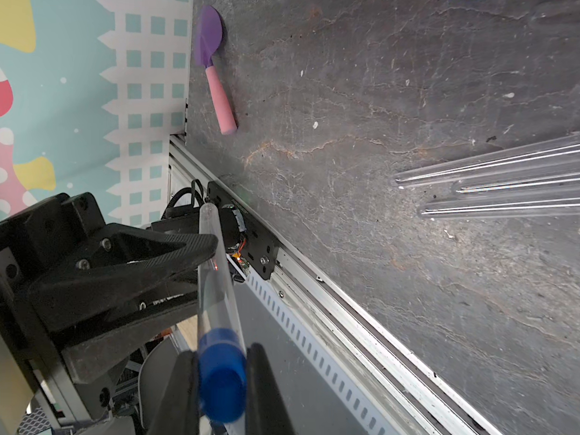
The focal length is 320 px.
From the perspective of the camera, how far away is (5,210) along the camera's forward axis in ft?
1.740

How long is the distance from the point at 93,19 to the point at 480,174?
24.34 inches

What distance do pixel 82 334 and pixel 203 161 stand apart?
1.636 feet

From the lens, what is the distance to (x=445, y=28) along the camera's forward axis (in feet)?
0.883

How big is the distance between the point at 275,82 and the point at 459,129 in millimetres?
223

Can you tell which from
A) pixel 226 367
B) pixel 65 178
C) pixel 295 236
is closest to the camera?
pixel 226 367

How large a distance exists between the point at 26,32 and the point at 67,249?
1.733 ft

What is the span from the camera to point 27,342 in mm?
129

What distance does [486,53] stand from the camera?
0.839 ft

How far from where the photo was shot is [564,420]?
27.4 cm

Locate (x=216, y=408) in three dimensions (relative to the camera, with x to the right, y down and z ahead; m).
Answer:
(-0.019, 0.043, 0.079)

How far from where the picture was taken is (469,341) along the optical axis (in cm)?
30.7

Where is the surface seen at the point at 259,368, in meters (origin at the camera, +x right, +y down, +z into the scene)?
(-0.009, 0.035, 0.082)

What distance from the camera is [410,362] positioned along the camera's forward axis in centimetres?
35.2

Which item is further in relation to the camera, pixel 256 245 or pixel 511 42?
pixel 256 245

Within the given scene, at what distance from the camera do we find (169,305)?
5.97 inches

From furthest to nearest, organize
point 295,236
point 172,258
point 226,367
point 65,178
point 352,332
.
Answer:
point 65,178 → point 295,236 → point 352,332 → point 172,258 → point 226,367

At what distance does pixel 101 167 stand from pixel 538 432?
2.354 feet

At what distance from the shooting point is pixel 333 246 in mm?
394

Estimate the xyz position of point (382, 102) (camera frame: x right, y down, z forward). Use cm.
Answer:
(8.1, -10.0, 31.7)

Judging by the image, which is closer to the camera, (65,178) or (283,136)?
(283,136)

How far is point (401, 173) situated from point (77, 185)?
0.625 metres

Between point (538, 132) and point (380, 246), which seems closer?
point (538, 132)
